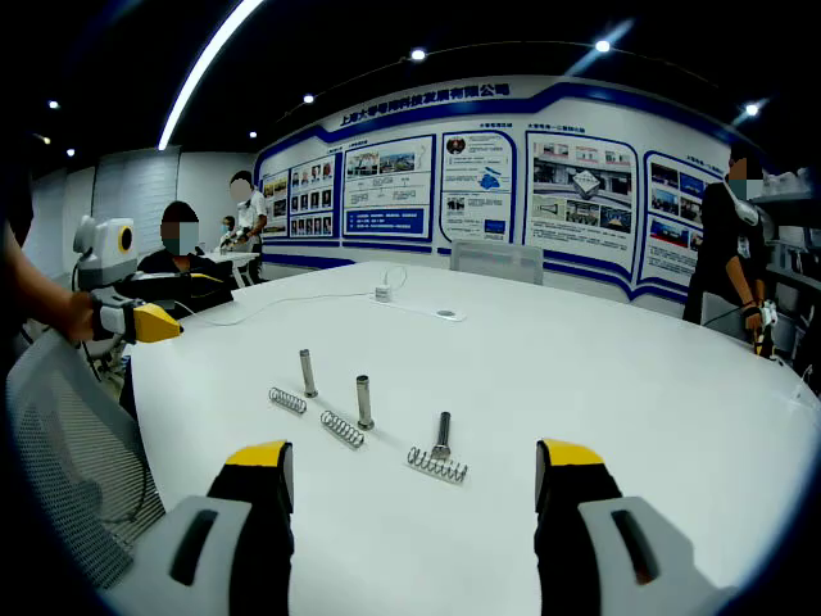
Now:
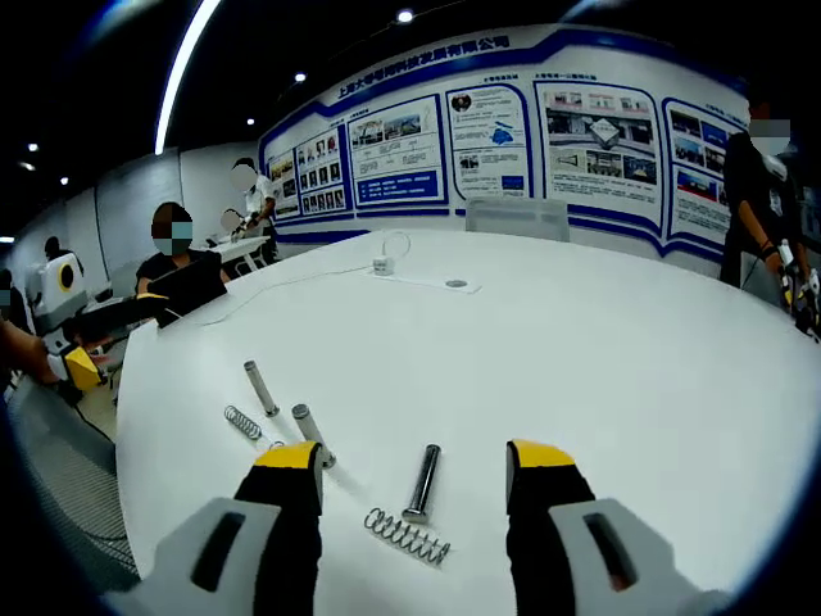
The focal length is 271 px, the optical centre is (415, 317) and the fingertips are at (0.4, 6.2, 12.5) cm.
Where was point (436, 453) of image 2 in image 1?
[448, 417]
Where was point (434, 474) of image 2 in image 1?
[449, 427]
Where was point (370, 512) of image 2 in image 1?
[410, 450]
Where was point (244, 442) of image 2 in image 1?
[291, 415]
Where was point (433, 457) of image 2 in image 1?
[447, 418]
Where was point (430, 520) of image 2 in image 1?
[450, 455]
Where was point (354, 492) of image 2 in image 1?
[392, 443]
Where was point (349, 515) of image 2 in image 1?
[390, 458]
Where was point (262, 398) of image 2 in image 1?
[307, 381]
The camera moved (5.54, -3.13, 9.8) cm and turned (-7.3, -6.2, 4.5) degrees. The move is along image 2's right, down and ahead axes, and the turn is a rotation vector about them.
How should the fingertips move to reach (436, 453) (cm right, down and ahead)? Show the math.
In image 1: (448, 417)
Lens distortion: too large to triangulate
Estimated depth ≈ 17.1 cm
Right of the camera ≈ 1.5 cm
Down from the camera ≈ 9.5 cm
From the fingertips = (right, down, depth) - fingertips = (1.5, 9.5, 17.1) - (0.4, 6.2, 12.5) = (1.1, 3.3, 4.6) cm
Between the fingers? no
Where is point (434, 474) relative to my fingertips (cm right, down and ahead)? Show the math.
In image 1: (449, 427)
Lens distortion: too large to triangulate
Estimated depth ≈ 15.8 cm
Right of the camera ≈ 1.3 cm
Down from the camera ≈ 10.4 cm
From the fingertips = (right, down, depth) - fingertips = (1.3, 10.4, 15.8) - (0.4, 6.2, 12.5) = (0.9, 4.2, 3.3) cm
Between the fingers? no
